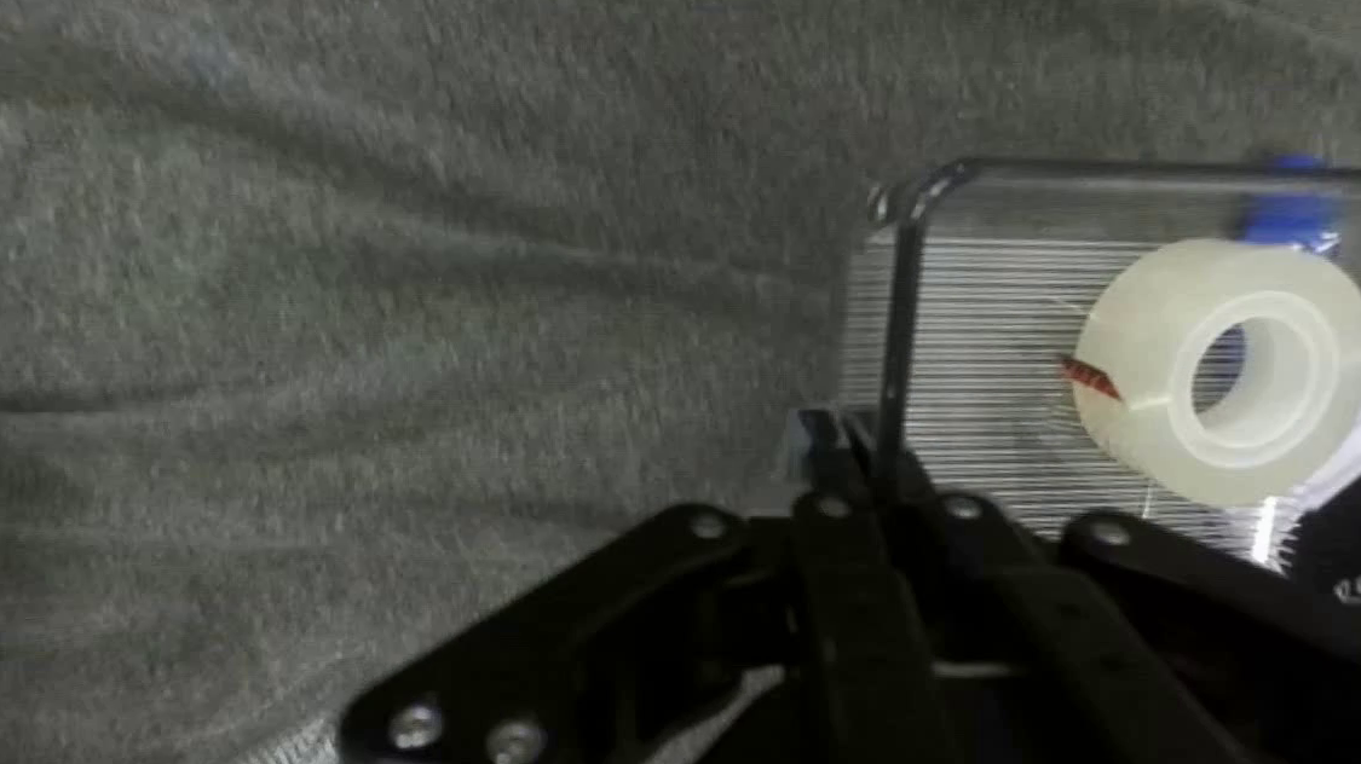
The physical width of the whitish tape roll comes out to 0.063 m.
The camera's distance to the whitish tape roll comes out to 0.202 m.
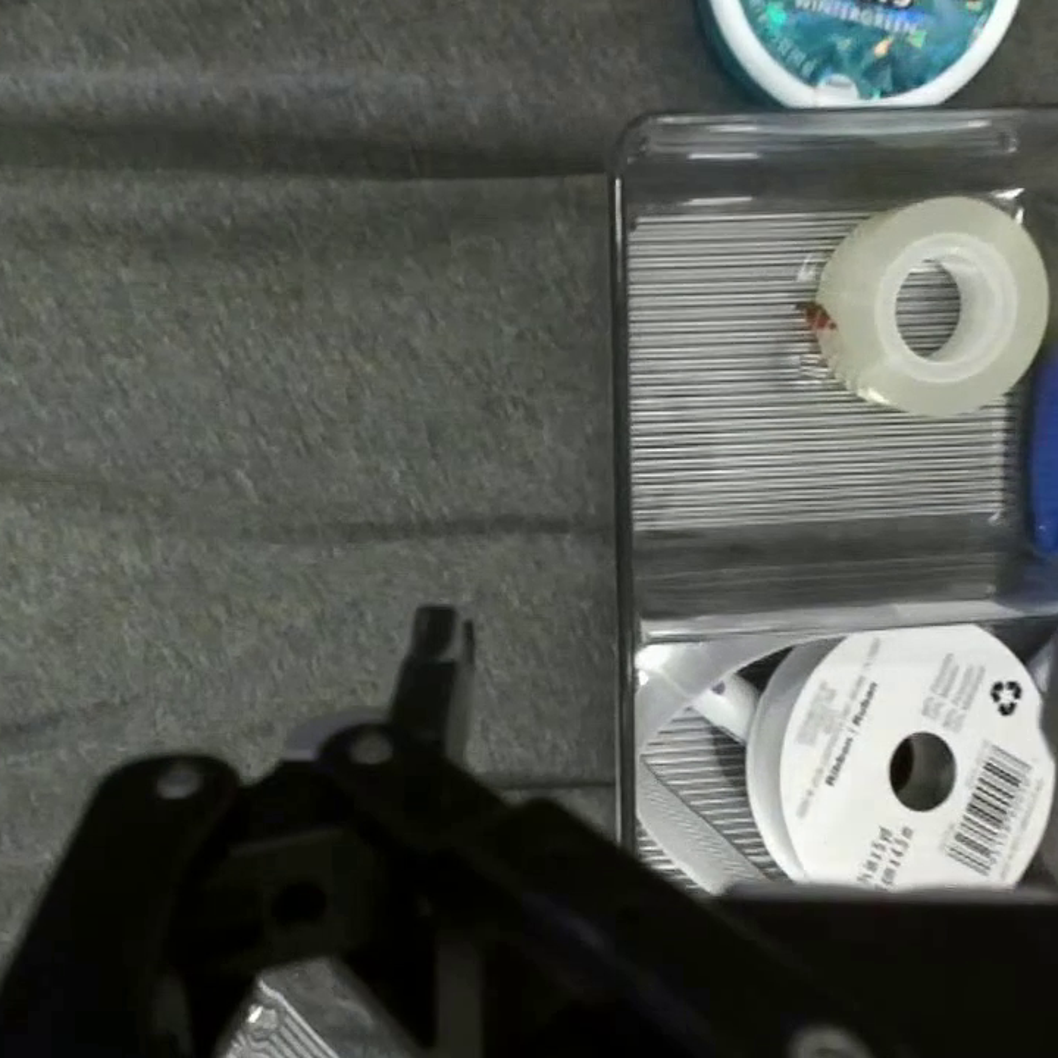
The physical width of the tape roll at (957, 232) comes out to 0.061 m.
The camera's distance to the tape roll at (957, 232) comes out to 0.281 m.
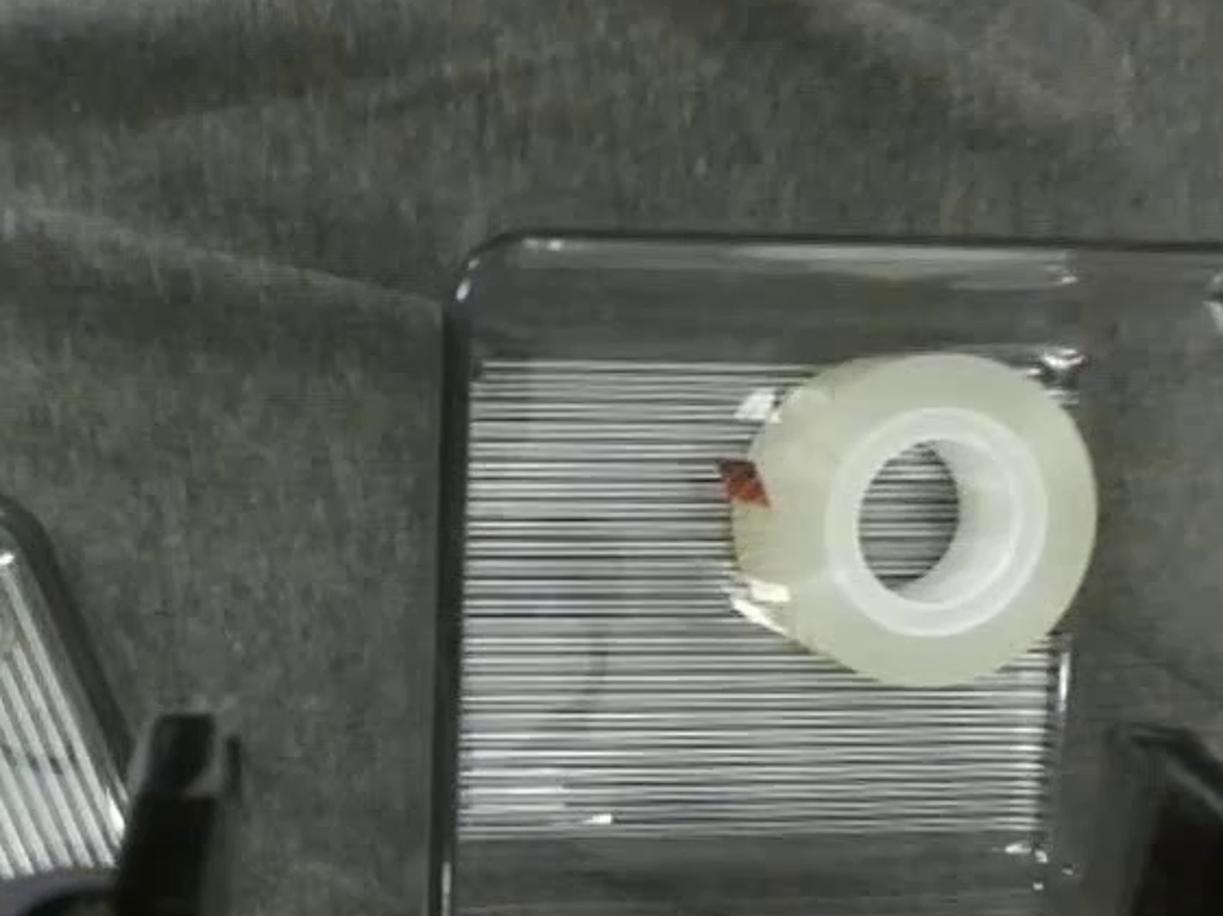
The camera's distance to the whitish tape roll at (938, 629) comes out to 0.265 m.
